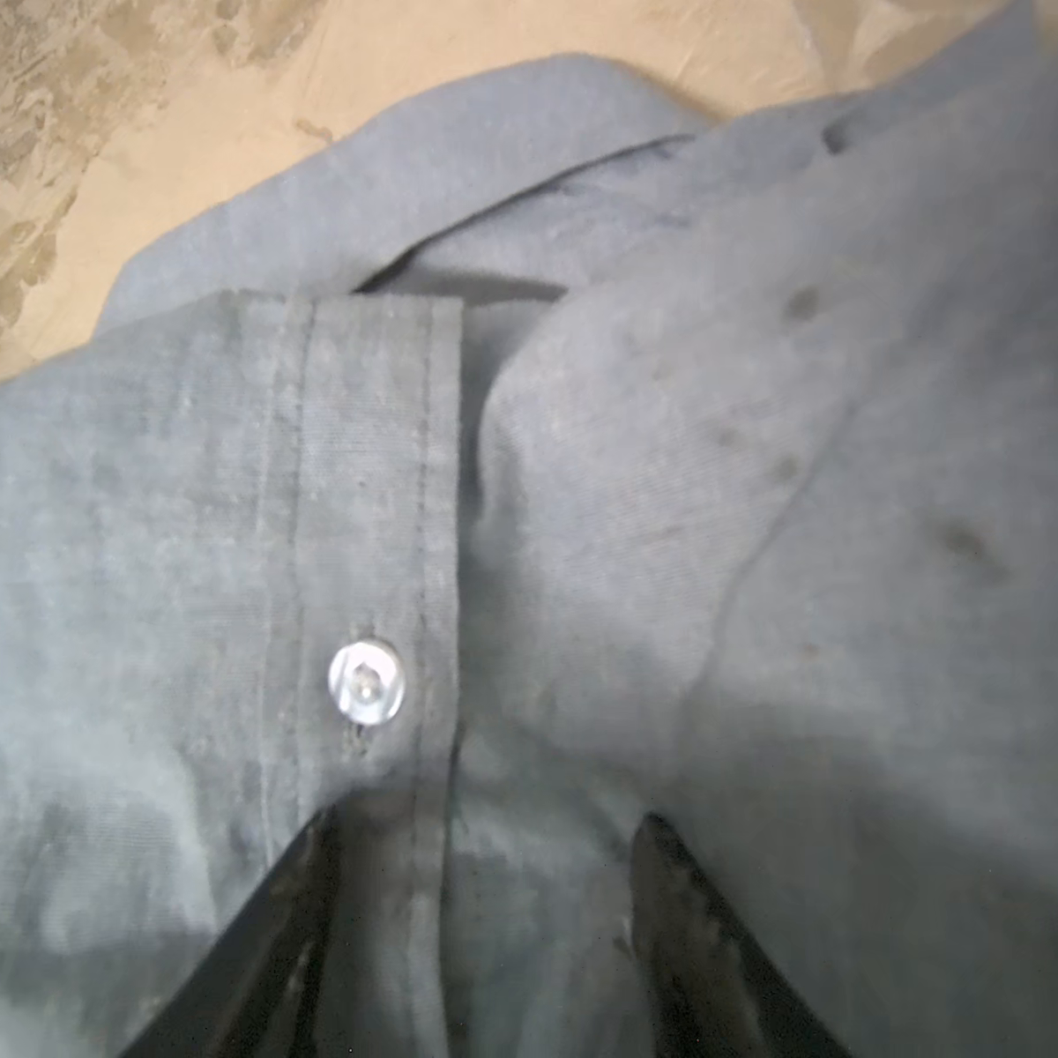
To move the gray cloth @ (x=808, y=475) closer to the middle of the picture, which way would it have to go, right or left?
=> Left.
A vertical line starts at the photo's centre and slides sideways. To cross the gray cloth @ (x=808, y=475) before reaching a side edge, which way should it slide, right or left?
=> Right.
